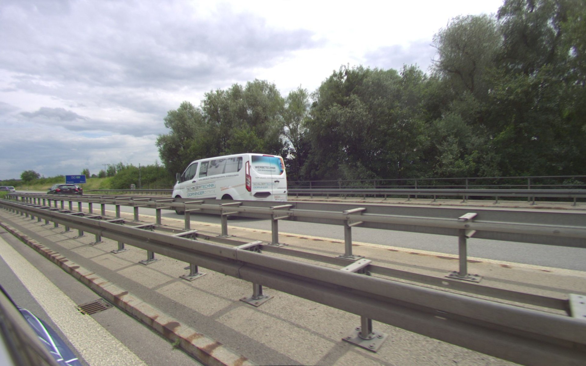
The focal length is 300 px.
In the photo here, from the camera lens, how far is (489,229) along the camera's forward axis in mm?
2915

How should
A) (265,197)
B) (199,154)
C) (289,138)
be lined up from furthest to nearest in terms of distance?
(199,154), (289,138), (265,197)

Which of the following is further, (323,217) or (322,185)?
(322,185)

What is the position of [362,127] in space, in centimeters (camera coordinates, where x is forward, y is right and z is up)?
(2665, 644, 462)

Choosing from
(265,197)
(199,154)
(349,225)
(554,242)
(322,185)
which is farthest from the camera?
(199,154)

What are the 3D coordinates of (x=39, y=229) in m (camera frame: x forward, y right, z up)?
(9.75, -7.97, -1.49)

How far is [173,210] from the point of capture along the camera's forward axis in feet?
24.7

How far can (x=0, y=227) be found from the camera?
1150 cm

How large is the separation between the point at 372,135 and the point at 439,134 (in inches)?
251

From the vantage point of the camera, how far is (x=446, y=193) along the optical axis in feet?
49.0

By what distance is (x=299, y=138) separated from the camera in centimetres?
3367

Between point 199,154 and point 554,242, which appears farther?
point 199,154

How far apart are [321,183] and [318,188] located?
169 millimetres

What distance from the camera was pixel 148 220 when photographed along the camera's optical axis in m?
9.07

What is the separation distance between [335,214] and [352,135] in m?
22.2

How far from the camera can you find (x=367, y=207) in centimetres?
413

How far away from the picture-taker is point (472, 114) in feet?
90.7

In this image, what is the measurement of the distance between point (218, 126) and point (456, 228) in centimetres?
3666

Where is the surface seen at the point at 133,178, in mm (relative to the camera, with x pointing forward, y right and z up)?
(52789, -26850, 606)

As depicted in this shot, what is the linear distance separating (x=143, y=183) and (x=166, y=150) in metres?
10.8

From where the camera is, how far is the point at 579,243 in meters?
2.74

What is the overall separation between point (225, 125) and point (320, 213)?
35.1 m

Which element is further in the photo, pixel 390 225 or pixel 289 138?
pixel 289 138
